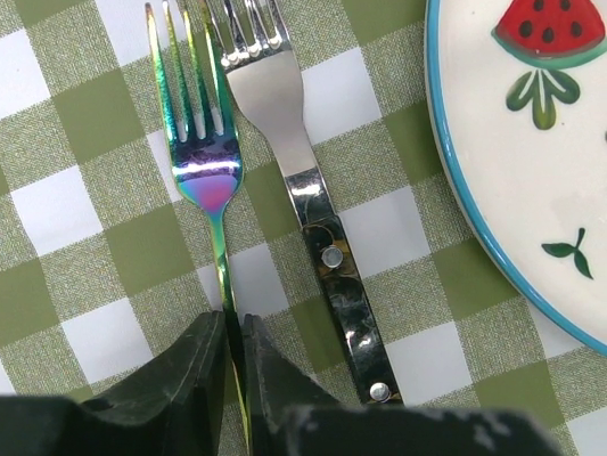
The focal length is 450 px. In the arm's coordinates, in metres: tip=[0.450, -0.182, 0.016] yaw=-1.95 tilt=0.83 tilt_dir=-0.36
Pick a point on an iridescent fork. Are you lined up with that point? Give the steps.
Iridescent fork: pixel (205, 159)
Where the gripper would land if lowered straight down: (233, 319)
Gap right in the image ≈ -0.008 m
Gap up in the image ≈ 0.052 m
Image right, in the arm's axes = (cos(yaw), sin(yaw)) = (cos(-1.95), sin(-1.95)) = (-0.370, -0.929)
Image up, in the arm's axes = (-sin(yaw), cos(yaw)) = (0.929, -0.370)
Move = gap right * image right + gap up * image up = -0.008 * (-0.370, -0.929) + 0.052 * (0.929, -0.370) = (0.051, -0.012) m
New position = tip + move = (0.450, -0.182) + (0.051, -0.012) = (0.501, -0.194) m
Length of the move = sqrt(0.051^2 + (-0.012)^2) = 0.052 m
Lined up (within 0.02 m)? 0.052 >= 0.02, so no
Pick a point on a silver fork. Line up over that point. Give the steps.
Silver fork: pixel (261, 67)
Where the gripper would land if lowered straight down: (233, 319)
Gap right in the image ≈ 0.010 m
Gap up in the image ≈ 0.081 m
Image right, in the arm's axes = (cos(yaw), sin(yaw)) = (cos(-1.95), sin(-1.95)) = (-0.370, -0.929)
Image up, in the arm's axes = (-sin(yaw), cos(yaw)) = (0.929, -0.370)
Move = gap right * image right + gap up * image up = 0.010 * (-0.370, -0.929) + 0.081 * (0.929, -0.370) = (0.072, -0.039) m
New position = tip + move = (0.450, -0.182) + (0.072, -0.039) = (0.522, -0.221) m
Length of the move = sqrt(0.072^2 + (-0.039)^2) = 0.082 m
Lined up already (within 0.02 m)? 0.082 >= 0.02, so no
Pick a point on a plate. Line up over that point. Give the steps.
Plate: pixel (517, 60)
Where the gripper would land if lowered straight down: (233, 319)
Gap right in the image ≈ 0.087 m
Gap up in the image ≈ 0.081 m
Image right, in the arm's axes = (cos(yaw), sin(yaw)) = (cos(-1.95), sin(-1.95)) = (-0.370, -0.929)
Image up, in the arm's axes = (-sin(yaw), cos(yaw)) = (0.929, -0.370)
Move = gap right * image right + gap up * image up = 0.087 * (-0.370, -0.929) + 0.081 * (0.929, -0.370) = (0.043, -0.111) m
New position = tip + move = (0.450, -0.182) + (0.043, -0.111) = (0.493, -0.293) m
Length of the move = sqrt(0.043^2 + (-0.111)^2) = 0.119 m
Lined up already (within 0.02 m)? 0.119 >= 0.02, so no
